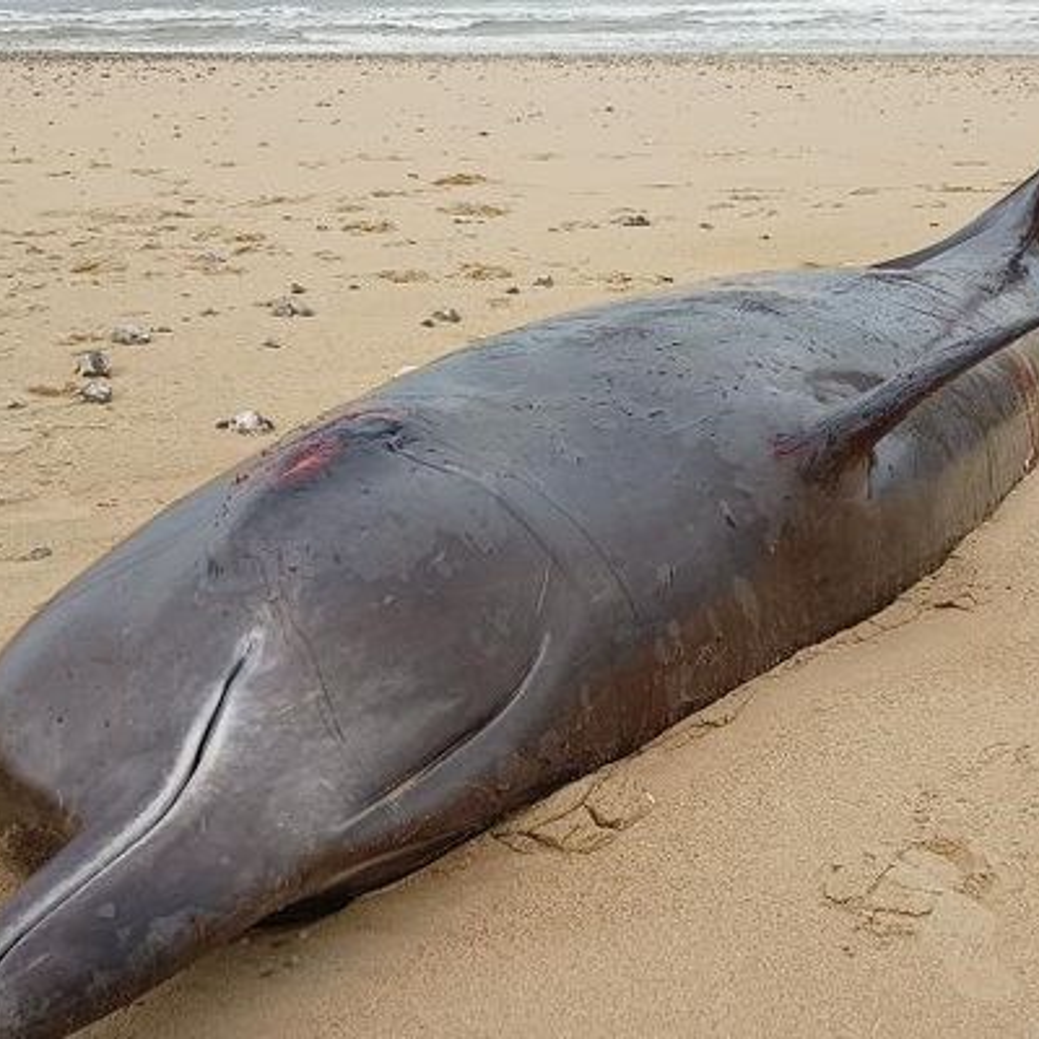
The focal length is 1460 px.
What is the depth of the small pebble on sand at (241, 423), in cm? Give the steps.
Endpoints: (214, 423), (275, 423)
Actual size ≈ 17.3 cm
Size in the image = 275 - 214 = 61 px
Depth = focal length · actual size / size in the image = 1460 · 17.3 / 61 = 414.1 cm
